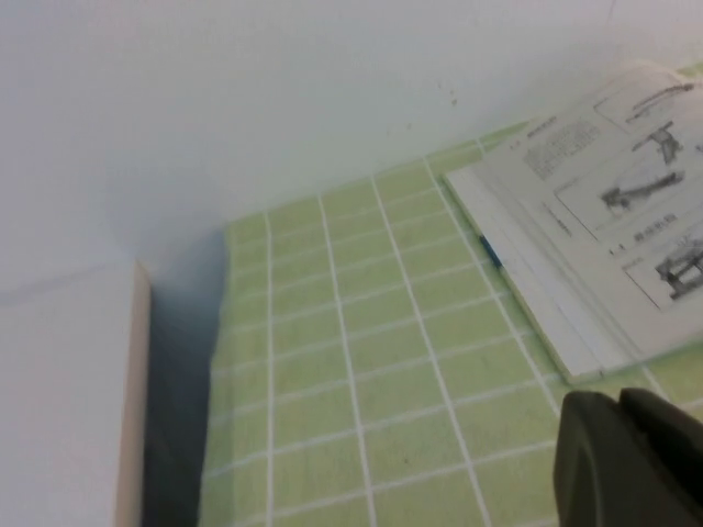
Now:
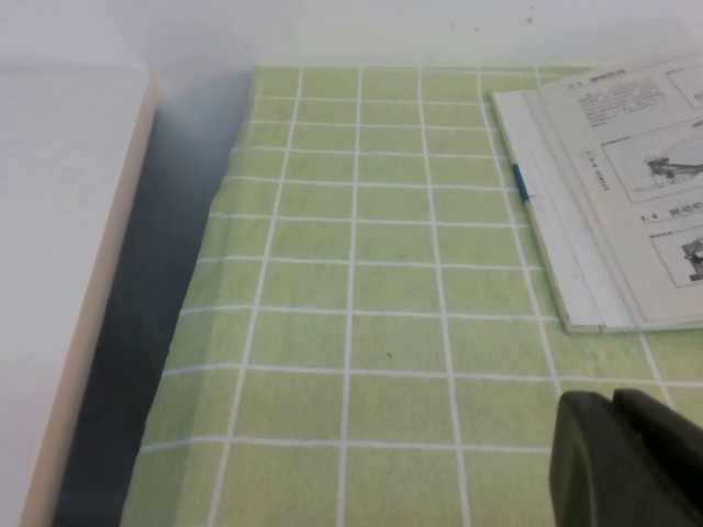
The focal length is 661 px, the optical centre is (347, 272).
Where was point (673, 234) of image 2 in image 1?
[644, 259]
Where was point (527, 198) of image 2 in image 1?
[500, 264]
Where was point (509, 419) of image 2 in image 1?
[535, 493]
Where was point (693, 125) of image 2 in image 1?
[632, 150]
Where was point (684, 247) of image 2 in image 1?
[658, 269]
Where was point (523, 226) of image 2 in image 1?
[503, 293]
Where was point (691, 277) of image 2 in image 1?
[671, 296]
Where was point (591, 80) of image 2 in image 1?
[528, 136]
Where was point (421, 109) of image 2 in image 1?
[383, 212]
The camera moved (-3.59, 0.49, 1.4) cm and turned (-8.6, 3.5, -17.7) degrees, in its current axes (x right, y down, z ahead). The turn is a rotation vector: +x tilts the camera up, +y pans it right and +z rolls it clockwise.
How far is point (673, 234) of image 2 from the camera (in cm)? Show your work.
Match in image 1: (644, 259)
Lens distortion: small
With the camera's turn undone = (644, 259) rotated by (8.6, -3.5, 17.7) degrees = (604, 245)
Shift in x = 604 - 673 = -69 px
Pixels from centre = 604 - 347 = 257 px
Depth = (focal length × move right - pixels from centre × move ahead) / shift = (661 × (-3.59) - 257 × 1.4) / (-69) = (-2372.99 - 359.8) / (-69) = -2732.79 / (-69) = 39.6 cm
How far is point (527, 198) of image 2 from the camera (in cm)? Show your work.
Match in image 1: (500, 264)
Lens distortion: small
With the camera's turn undone = (500, 264) rotated by (8.6, -3.5, 17.7) degrees = (470, 207)
Shift in x = 470 - 527 = -57 px
Pixels from centre = 470 - 347 = 123 px
Depth = (focal length × move right - pixels from centre × move ahead) / shift = (661 × (-3.59) - 123 × 1.4) / (-57) = (-2372.99 - 172.2) / (-57) = -2545.19 / (-57) = 44.7 cm
